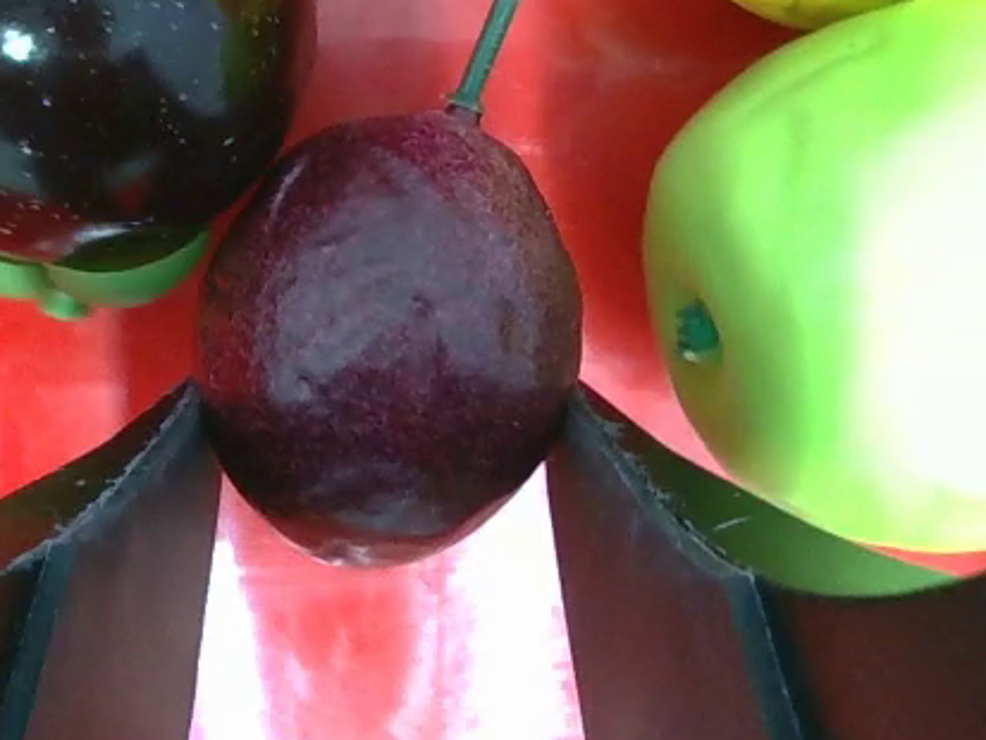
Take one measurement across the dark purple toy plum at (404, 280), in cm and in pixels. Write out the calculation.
True size ≈ 5.0 cm
Edges: (199, 320), (565, 249)
Size in pixels = √((565 - 199)² + (320 - 249)²) = 373 px
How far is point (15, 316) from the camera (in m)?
0.164
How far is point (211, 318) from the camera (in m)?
0.125
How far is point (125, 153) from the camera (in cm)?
11.1
